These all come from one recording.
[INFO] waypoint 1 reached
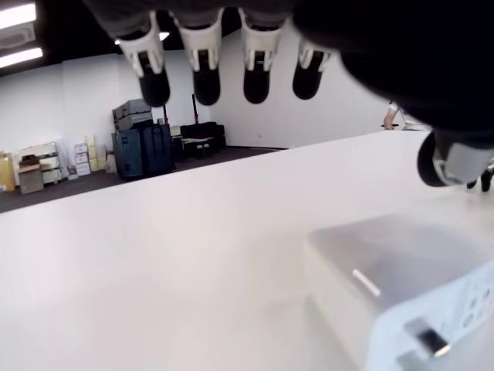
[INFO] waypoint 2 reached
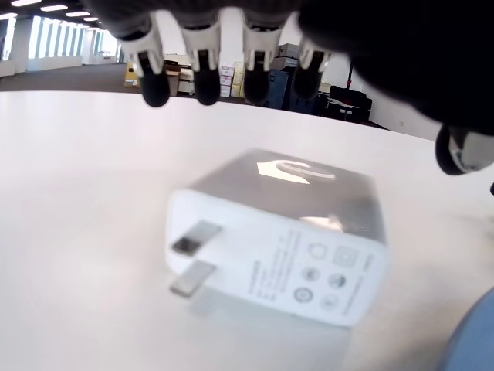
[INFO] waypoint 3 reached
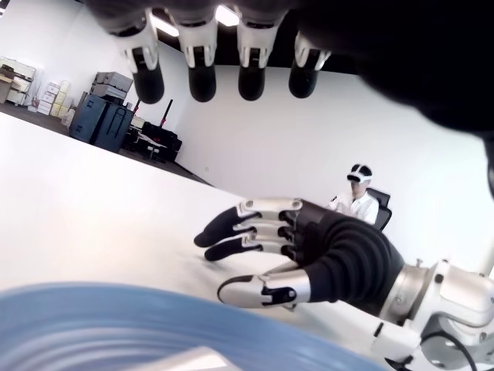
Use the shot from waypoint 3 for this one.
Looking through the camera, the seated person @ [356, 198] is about 2.450 m away.
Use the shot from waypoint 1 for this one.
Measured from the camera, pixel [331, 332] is 0.104 m away.
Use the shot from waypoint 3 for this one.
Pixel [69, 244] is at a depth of 0.163 m.
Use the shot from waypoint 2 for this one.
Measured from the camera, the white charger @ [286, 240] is 0.074 m away.
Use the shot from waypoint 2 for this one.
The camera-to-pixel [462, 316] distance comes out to 0.087 m.
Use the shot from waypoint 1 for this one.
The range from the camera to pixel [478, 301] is 0.072 m.
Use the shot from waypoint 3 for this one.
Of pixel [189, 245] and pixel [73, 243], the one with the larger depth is pixel [189, 245].
